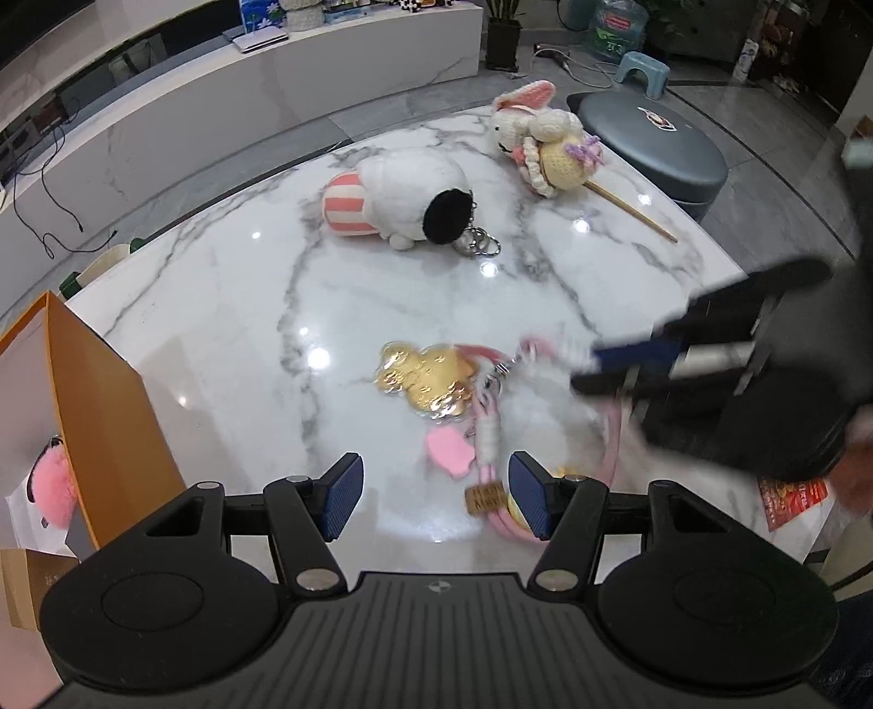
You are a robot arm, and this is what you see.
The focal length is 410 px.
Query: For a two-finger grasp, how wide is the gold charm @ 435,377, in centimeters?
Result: 4.4 centimeters
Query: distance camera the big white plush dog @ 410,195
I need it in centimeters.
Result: 26.1 centimeters
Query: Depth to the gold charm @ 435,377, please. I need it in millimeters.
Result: 264 millimeters
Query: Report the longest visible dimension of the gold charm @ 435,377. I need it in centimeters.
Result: 6.2 centimeters
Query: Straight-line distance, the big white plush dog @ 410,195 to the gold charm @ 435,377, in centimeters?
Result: 12.5 centimeters
